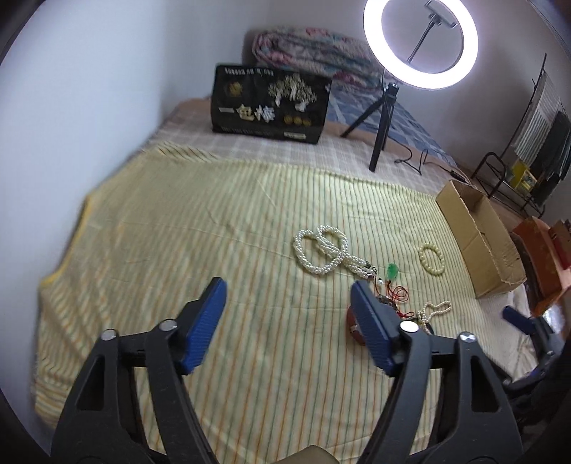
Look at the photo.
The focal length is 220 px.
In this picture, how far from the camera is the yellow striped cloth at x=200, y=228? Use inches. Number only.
10.1

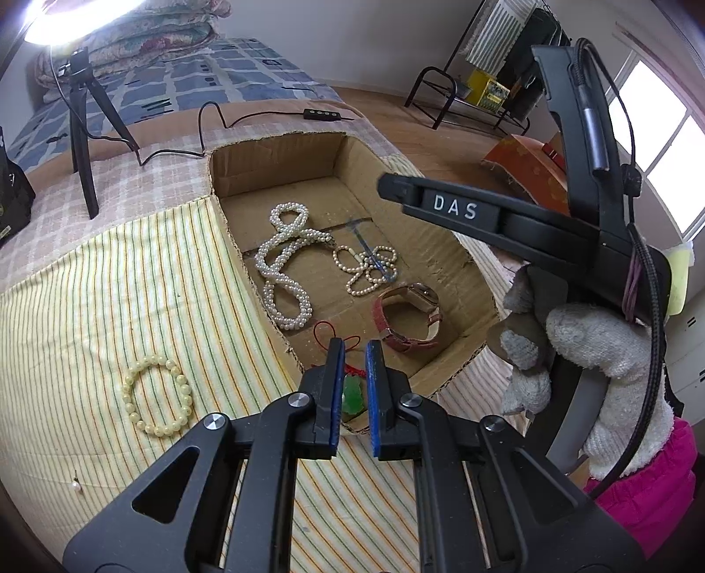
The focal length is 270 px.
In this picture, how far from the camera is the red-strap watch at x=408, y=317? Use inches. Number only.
9.4

